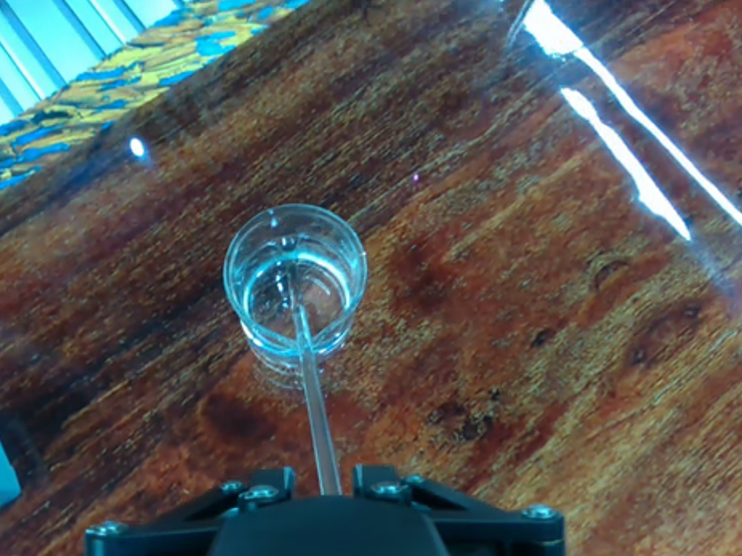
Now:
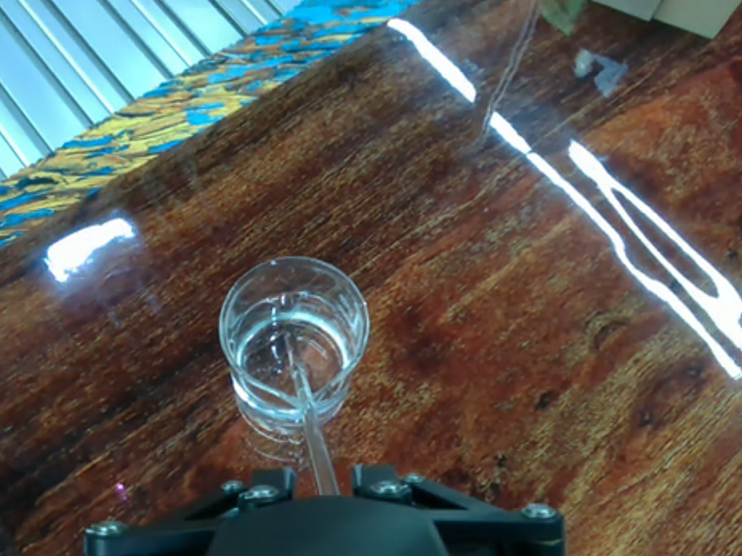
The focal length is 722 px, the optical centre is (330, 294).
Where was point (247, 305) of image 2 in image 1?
[251, 249]
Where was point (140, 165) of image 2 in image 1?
[151, 99]
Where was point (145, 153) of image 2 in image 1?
[156, 85]
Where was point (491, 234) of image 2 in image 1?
[499, 172]
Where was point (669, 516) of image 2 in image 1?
[654, 450]
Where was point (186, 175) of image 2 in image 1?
[197, 109]
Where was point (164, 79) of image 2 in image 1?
[175, 6]
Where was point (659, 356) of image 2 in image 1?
[658, 296]
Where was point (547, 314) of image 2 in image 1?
[549, 254]
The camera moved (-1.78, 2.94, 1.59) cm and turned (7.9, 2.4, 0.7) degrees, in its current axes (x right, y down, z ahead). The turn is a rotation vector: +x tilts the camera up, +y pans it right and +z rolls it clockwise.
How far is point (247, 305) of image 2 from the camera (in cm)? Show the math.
Match in image 1: (251, 249)
Lens distortion: small
With the camera's turn undone = (251, 249) rotated by (-7.9, -2.4, -0.7) degrees = (220, 350)
Parallax in y = 350 - 305 = 45 px
Pixels from centre = 350 - 294 = 56 px
Depth = (focal length × move down - pixels from centre × move ahead) / parallax = (722 × 2.94 - 56 × 1.59) / 45 = (2122.68 - 89.04) / 45 = 2033.64 / 45 = 45.2 cm
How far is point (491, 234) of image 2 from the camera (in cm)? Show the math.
Match in image 1: (499, 172)
Lens distortion: small
With the camera's turn undone = (499, 172) rotated by (-7.9, -2.4, -0.7) degrees = (464, 271)
Parallax in y = 271 - 234 = 37 px
Pixels from centre = 271 - 294 = -23 px
Depth = (focal length × move down - pixels from centre × move ahead) / parallax = (722 × 2.94 - (-23) × 1.59) / 37 = (2122.68 - (-36.57)) / 37 = 2159.25 / 37 = 58.4 cm
